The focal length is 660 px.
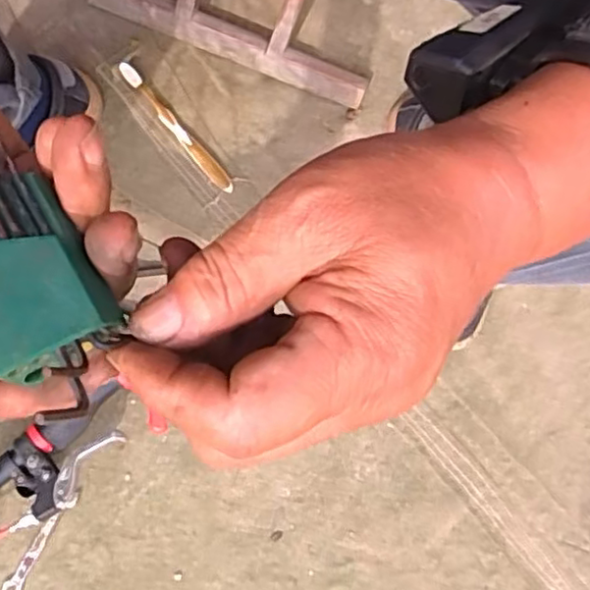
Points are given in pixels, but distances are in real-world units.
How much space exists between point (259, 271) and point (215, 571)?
1.813ft

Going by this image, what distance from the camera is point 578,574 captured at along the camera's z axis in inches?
27.26

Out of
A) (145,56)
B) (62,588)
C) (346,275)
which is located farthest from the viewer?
(145,56)

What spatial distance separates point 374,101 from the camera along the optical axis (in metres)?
0.752

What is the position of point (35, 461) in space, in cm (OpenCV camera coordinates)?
(-24.3, 15.3, 59.6)

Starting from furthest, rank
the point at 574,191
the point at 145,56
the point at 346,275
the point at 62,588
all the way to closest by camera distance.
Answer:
the point at 145,56 > the point at 62,588 > the point at 574,191 > the point at 346,275

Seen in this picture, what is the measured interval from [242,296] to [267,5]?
2.141 ft

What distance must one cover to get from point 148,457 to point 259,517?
0.418 ft

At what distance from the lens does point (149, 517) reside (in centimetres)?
65.7

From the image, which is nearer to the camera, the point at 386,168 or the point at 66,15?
the point at 386,168

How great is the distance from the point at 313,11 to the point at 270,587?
2.046 feet

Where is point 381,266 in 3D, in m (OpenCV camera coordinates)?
(0.022, -0.008, 0.178)

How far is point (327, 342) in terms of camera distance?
173 mm

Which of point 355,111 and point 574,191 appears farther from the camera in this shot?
point 355,111

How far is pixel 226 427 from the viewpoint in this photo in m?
0.167

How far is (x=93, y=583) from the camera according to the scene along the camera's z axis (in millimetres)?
643

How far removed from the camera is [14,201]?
0.188 meters

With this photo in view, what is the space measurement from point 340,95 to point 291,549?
481mm

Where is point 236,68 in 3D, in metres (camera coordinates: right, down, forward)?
(-0.070, -0.258, 0.733)

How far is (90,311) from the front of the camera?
179 millimetres

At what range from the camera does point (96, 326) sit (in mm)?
178

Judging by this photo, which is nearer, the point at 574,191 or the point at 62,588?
the point at 574,191

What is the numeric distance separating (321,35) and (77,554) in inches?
24.22
